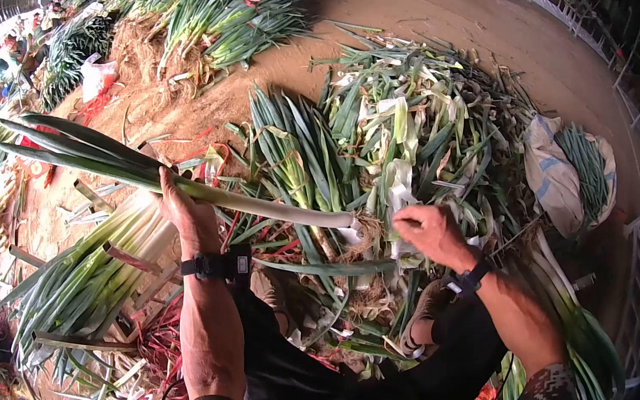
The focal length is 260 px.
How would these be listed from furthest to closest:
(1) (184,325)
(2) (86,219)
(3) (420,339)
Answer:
(2) (86,219) → (3) (420,339) → (1) (184,325)

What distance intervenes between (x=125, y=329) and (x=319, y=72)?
1.537 meters

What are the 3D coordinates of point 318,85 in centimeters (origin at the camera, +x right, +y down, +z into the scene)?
(0.2, -58.2, 125.9)

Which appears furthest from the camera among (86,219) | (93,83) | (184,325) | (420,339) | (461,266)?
(93,83)

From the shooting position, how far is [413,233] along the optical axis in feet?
1.258

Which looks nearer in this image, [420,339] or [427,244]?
[427,244]

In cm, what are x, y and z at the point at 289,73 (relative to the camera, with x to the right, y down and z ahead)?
(-15.5, -69.1, 131.9)

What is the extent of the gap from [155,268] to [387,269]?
71.4 centimetres

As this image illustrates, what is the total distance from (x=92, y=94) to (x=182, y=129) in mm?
1017

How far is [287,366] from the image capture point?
1.140 ft

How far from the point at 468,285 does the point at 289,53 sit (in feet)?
4.990

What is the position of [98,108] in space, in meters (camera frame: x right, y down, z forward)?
(-1.517, -0.609, 1.247)

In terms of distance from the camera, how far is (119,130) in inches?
45.70

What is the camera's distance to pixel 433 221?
0.358m

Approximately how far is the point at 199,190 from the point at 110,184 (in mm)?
1023

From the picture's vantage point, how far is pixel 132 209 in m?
0.664

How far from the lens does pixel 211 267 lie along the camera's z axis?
1.079ft

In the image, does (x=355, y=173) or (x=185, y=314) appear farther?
(x=355, y=173)

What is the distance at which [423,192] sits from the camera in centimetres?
82.8

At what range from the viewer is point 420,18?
179.0 cm

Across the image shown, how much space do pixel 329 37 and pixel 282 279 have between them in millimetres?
1510

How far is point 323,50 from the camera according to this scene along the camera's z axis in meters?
1.424
